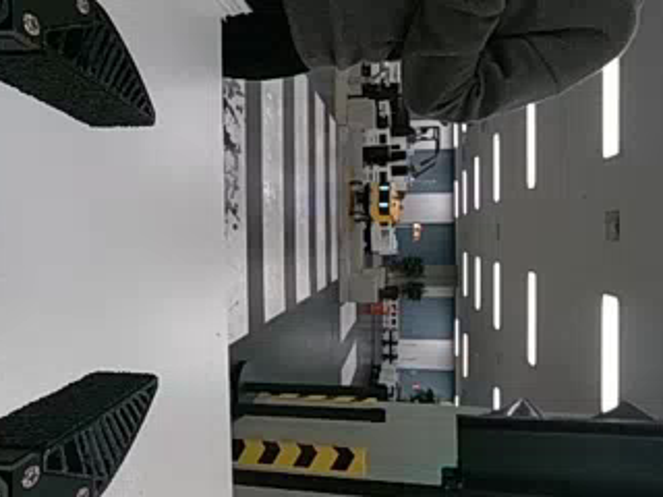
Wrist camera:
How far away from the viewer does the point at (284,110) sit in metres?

The depth is 3.74 meters.

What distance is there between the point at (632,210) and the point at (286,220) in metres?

Roughly 2.67 meters in a straight line.

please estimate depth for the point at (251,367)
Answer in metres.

Maybe 2.91 meters.

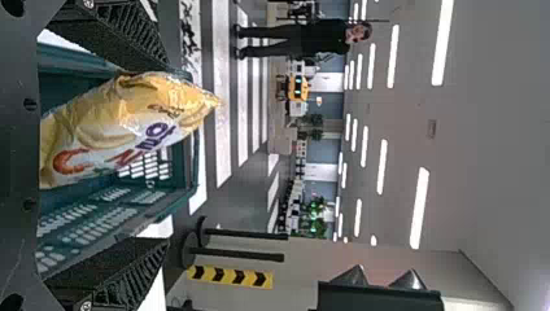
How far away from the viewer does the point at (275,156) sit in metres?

The depth is 7.94 meters.

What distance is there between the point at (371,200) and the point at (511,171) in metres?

Roughly 4.91 meters in a straight line.

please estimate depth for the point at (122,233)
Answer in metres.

Maybe 0.31 meters.

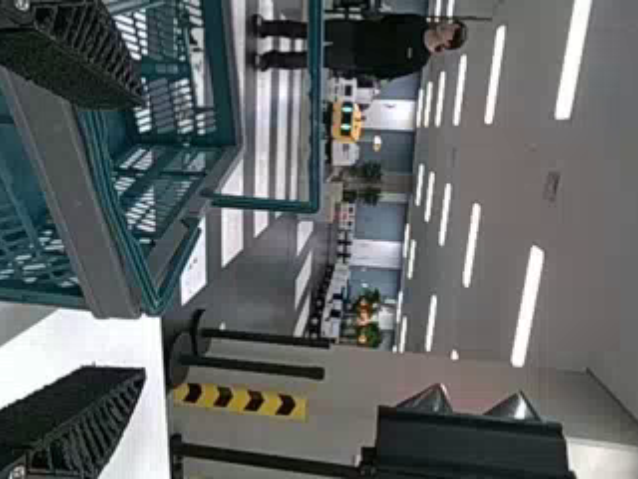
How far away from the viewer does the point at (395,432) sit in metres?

The depth is 1.72 meters.

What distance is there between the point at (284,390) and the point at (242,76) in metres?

Roughly 2.35 meters in a straight line.

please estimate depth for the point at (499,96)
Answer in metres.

Maybe 5.69 meters.

